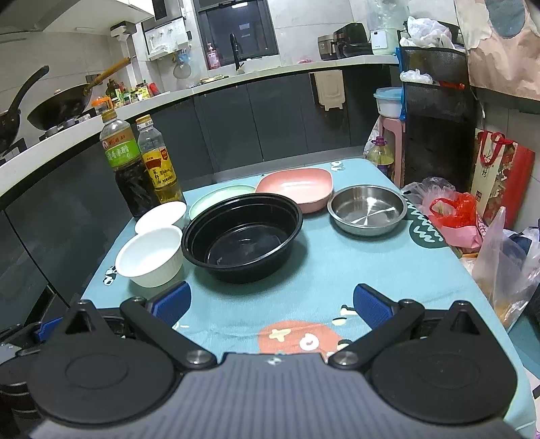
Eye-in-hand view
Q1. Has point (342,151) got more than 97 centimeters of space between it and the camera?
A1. Yep

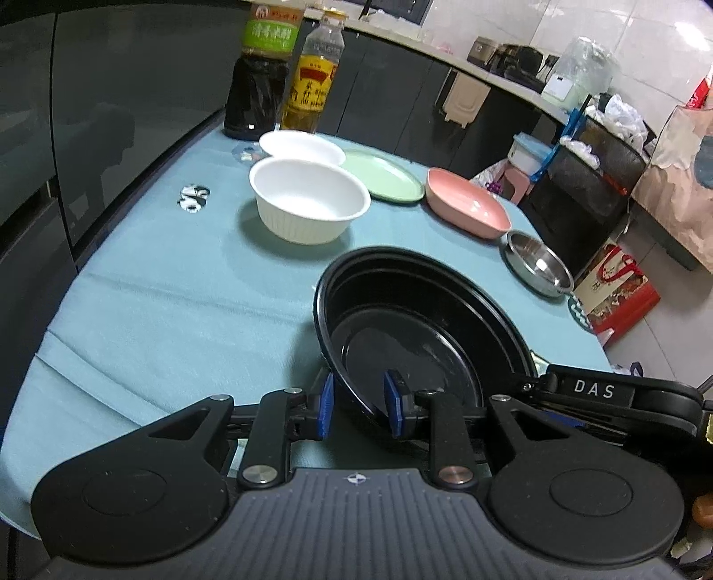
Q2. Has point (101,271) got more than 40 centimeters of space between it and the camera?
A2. Nope

